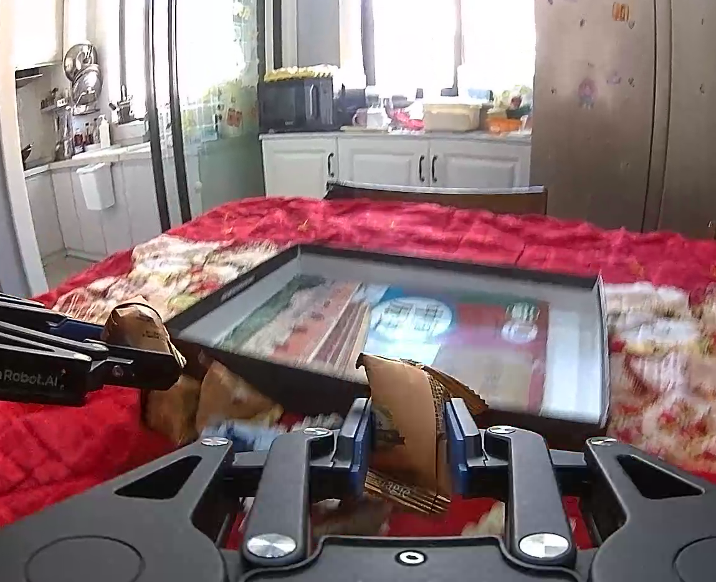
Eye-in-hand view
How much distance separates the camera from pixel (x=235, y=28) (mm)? 2137 millimetres
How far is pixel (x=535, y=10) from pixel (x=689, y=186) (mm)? 743 millimetres
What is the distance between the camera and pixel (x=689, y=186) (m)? 1.161 metres
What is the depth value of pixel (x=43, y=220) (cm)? 315.0 centimetres
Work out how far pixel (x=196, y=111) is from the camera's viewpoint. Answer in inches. 80.6 inches
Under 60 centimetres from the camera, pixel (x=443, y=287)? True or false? True
